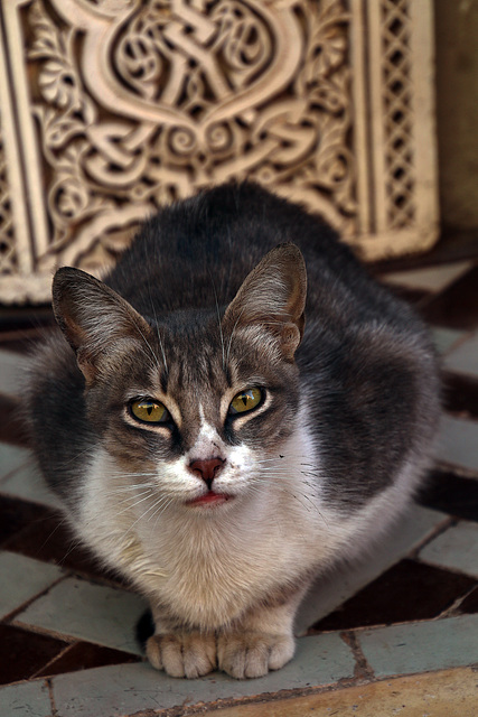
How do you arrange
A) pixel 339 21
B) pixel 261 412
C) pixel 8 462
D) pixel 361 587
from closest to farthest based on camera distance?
pixel 261 412 < pixel 361 587 < pixel 8 462 < pixel 339 21

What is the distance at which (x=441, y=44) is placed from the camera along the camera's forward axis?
4.30 metres

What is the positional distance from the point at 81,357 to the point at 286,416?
0.43 metres

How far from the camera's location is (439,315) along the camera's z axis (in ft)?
12.8

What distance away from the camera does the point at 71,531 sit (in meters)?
2.53

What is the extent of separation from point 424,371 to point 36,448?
1007 mm

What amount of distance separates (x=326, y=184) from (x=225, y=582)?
2.35 metres

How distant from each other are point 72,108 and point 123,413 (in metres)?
2.11

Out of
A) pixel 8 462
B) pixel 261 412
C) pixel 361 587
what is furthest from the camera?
pixel 8 462

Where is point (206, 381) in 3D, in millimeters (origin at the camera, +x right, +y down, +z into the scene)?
(-62, 44, 1960)

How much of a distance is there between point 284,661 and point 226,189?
133cm

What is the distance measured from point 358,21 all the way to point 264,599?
2.57 meters

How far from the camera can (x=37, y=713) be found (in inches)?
82.2

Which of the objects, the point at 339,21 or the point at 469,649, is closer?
the point at 469,649

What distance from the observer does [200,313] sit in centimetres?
215

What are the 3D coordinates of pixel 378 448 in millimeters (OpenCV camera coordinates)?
(322, 207, 2355)

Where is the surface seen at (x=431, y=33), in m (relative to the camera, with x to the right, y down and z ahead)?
(0.77, -1.29, 4.08)

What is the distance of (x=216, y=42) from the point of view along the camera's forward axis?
385 centimetres

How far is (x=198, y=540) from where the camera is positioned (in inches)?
82.4

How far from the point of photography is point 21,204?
12.9 feet

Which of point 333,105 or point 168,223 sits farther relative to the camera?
point 333,105

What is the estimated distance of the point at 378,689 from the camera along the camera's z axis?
209 cm
